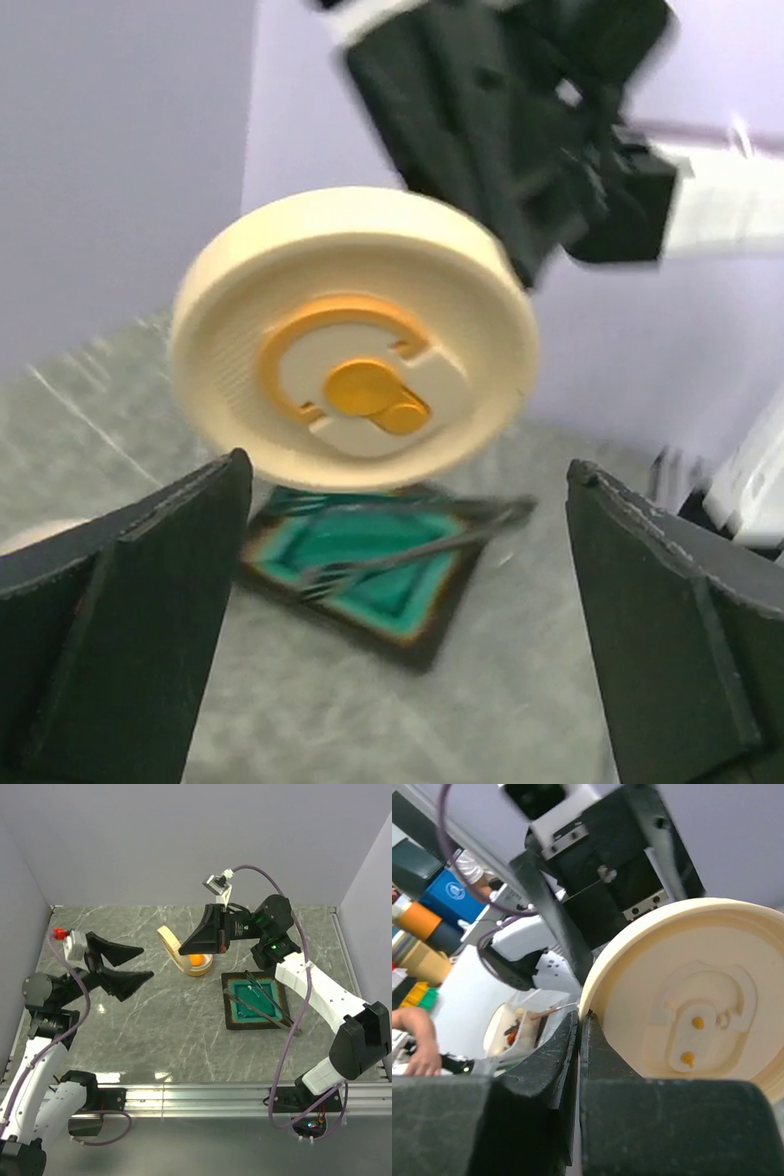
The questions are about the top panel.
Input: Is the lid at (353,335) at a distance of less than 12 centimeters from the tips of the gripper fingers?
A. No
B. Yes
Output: B.
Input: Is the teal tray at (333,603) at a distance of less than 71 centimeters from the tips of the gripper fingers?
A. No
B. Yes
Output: B.
